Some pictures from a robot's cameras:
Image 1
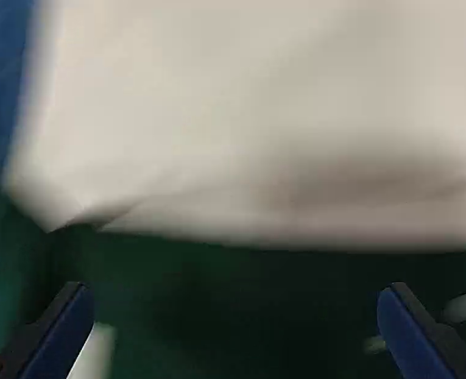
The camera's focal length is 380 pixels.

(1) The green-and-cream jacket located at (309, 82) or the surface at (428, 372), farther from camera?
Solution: the green-and-cream jacket located at (309, 82)
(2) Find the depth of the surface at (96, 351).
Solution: 18.6 cm
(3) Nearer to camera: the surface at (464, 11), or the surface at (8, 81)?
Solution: the surface at (464, 11)
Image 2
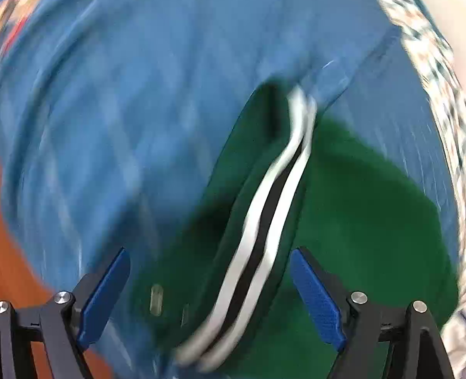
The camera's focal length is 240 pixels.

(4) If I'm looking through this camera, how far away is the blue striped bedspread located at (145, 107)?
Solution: 20.9 cm
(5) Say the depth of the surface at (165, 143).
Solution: 21.2 cm
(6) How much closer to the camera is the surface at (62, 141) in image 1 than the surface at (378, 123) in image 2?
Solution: 14.1 cm
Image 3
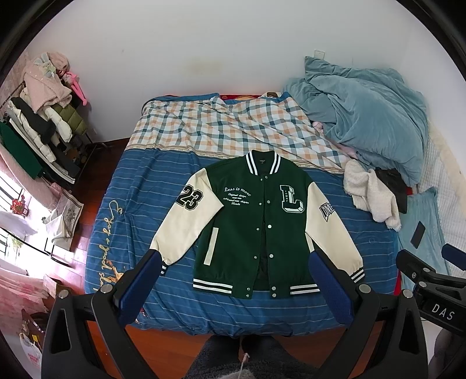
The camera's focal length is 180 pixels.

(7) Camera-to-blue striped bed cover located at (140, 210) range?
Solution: 66.4 cm
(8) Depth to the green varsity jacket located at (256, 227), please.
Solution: 62.4 cm
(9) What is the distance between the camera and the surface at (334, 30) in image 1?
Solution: 19.0 cm
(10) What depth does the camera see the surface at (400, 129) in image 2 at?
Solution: 36.2 cm
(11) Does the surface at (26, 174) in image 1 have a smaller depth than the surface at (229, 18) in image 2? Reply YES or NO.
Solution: YES
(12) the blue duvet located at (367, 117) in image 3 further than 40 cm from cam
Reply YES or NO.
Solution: YES
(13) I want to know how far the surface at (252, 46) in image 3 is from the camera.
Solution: 77.1 cm
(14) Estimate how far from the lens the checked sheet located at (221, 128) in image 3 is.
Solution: 88.9 cm
